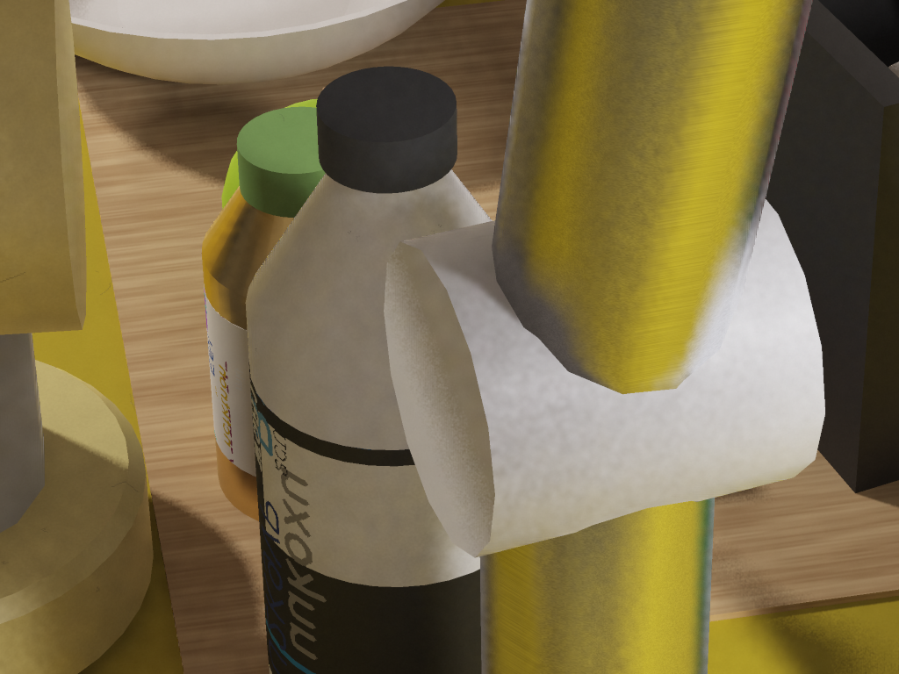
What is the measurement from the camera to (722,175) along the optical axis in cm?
54.6

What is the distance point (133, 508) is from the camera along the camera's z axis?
0.826 metres

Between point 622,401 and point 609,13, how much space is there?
9.4 cm

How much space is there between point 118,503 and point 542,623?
21.7cm

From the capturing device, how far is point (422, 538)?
0.744 meters

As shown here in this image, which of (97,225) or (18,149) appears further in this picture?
(97,225)

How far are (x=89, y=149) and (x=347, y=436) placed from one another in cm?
30.4

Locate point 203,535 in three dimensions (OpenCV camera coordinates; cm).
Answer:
(-6.4, 5.1, 86.3)

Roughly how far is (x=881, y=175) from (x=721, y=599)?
115mm

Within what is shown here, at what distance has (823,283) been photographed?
33.77 inches

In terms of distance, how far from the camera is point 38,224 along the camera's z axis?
2.421ft

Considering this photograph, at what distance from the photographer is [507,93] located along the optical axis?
3.381 feet

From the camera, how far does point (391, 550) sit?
2.445 ft

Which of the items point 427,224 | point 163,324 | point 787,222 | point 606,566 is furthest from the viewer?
point 163,324

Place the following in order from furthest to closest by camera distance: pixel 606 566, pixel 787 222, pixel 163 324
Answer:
pixel 163 324 > pixel 787 222 > pixel 606 566

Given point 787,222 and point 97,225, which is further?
point 97,225

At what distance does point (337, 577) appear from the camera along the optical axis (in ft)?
2.473

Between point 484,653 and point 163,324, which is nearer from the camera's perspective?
point 484,653

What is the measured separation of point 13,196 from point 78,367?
19.4 centimetres

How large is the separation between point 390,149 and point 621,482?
13.1 centimetres

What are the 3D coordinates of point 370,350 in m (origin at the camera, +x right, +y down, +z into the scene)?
(-0.017, 0.003, 0.717)

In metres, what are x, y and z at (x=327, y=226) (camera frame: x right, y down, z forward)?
(-0.026, -0.024, 0.720)

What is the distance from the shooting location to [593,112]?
1.757 ft
